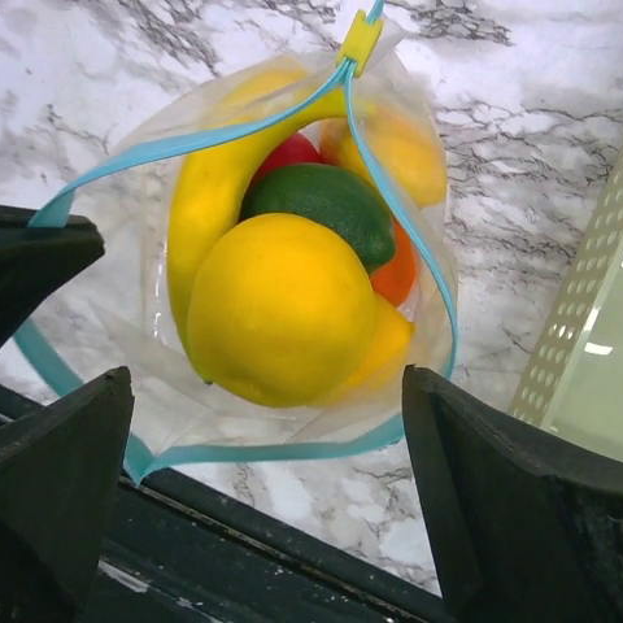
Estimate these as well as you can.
**which way to nudge the arm for the bag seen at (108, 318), left or right**
left

**which way to nudge the arm for the pale green slotted plastic basket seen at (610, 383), left or right**
right

**Tell me whether the jaws would still fall short of the pale green slotted plastic basket once pushed 200 millimeters along their axis. Answer yes or no.**
No.

**How far must the jaws travel forward to reach the level of the bag, in millimeters? Digits only.**
171

